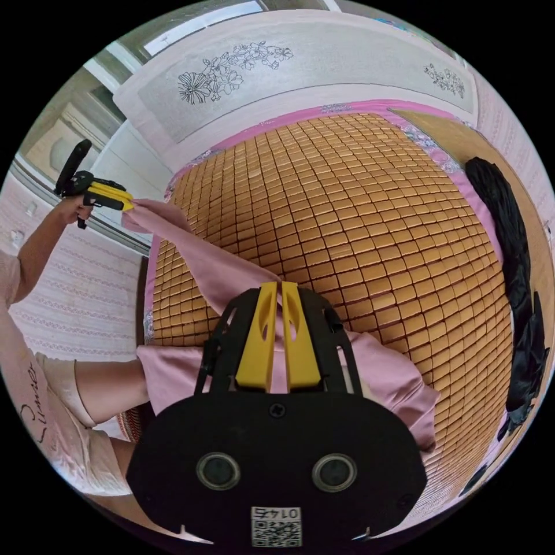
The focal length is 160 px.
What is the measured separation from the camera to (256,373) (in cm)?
6.2

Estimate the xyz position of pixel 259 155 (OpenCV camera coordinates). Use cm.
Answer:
(-5.6, -37.1, 38.3)

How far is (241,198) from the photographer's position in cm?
34.6

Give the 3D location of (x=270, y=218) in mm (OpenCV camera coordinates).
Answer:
(-17, -127, 304)

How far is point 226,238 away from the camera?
32.3 centimetres

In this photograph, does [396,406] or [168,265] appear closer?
[396,406]

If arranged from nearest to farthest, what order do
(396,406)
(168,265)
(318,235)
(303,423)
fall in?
(303,423)
(396,406)
(318,235)
(168,265)

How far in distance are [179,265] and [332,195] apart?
37.3 cm

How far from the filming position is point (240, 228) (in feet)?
1.050

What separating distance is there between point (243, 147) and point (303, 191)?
1.106 ft

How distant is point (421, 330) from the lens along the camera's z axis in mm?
179

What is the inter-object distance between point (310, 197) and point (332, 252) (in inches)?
5.07

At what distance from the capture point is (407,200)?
0.234m

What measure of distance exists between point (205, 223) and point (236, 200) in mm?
95

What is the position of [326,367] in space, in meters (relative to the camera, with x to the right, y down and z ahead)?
(0.020, 0.036, 0.062)

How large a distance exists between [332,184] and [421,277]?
243 mm

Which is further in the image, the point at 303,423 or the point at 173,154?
the point at 173,154

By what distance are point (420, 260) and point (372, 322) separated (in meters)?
0.134

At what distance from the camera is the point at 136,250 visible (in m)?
1.246

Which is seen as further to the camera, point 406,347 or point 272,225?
point 272,225

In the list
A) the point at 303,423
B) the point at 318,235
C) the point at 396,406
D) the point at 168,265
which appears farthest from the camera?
the point at 168,265

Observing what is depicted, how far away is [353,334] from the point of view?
7.82 inches

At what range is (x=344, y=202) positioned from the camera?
270 mm
